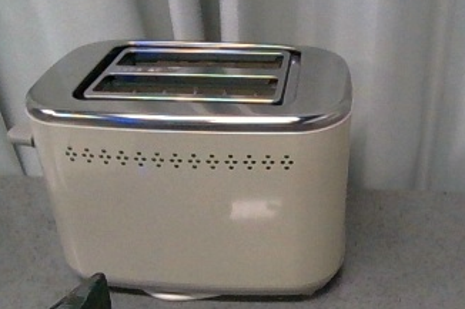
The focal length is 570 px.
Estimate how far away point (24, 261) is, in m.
0.54
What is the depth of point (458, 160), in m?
0.66
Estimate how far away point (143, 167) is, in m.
0.42
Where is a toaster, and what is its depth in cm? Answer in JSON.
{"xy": [193, 155], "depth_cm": 41.1}
